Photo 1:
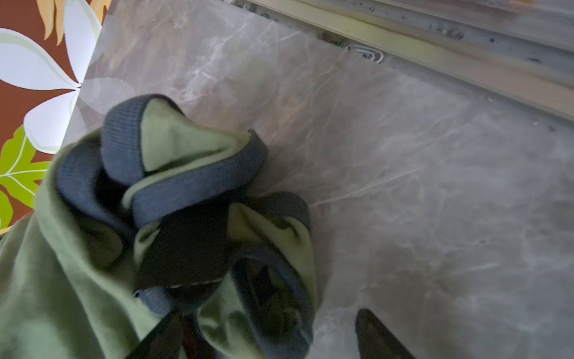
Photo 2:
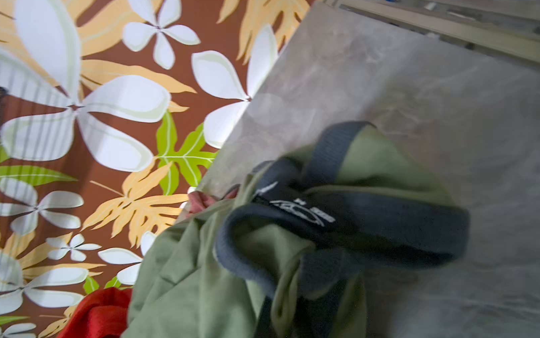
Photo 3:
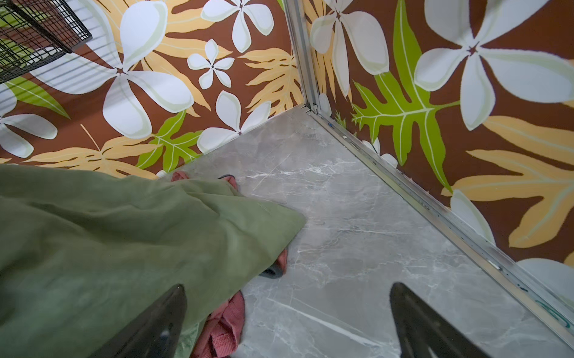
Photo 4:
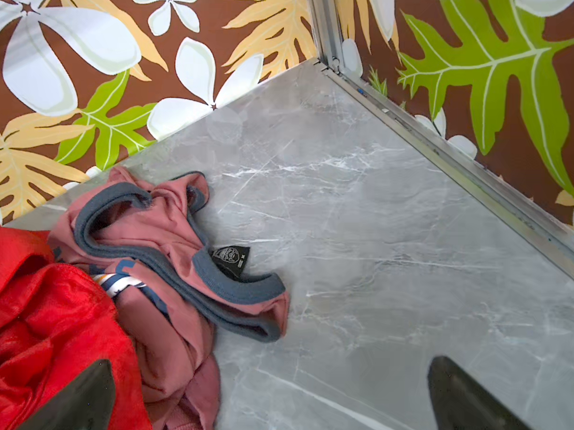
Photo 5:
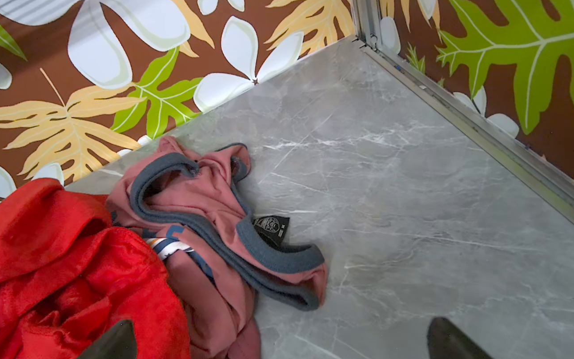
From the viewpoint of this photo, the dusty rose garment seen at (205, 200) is thirty-two centimetres away.
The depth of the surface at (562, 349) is twenty centimetres.
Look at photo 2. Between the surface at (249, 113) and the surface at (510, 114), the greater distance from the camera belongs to the surface at (249, 113).
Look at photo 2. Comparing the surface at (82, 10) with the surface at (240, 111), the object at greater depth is the surface at (240, 111).
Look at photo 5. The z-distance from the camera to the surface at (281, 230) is thirty-one centimetres.
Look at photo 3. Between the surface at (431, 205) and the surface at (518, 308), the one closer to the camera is the surface at (518, 308).
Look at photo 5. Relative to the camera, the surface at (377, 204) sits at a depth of thirty centimetres.
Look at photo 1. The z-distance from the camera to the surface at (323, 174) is thirteen centimetres.
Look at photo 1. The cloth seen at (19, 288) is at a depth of ten centimetres.
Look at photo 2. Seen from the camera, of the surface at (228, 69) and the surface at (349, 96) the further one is the surface at (228, 69).
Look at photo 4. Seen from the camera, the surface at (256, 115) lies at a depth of forty-seven centimetres.
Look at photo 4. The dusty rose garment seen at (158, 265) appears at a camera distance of twenty-eight centimetres.
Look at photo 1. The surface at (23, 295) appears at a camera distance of ten centimetres.
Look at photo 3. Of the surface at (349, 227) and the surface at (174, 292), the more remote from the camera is the surface at (349, 227).
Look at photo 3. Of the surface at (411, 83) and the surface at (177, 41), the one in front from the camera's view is the surface at (411, 83).
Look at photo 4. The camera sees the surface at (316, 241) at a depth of thirty-one centimetres.
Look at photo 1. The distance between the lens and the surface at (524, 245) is nine centimetres.
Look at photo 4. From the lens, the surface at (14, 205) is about fifty-two centimetres away.
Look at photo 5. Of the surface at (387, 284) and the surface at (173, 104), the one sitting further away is the surface at (173, 104).
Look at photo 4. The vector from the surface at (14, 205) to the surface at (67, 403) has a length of sixty-two centimetres.
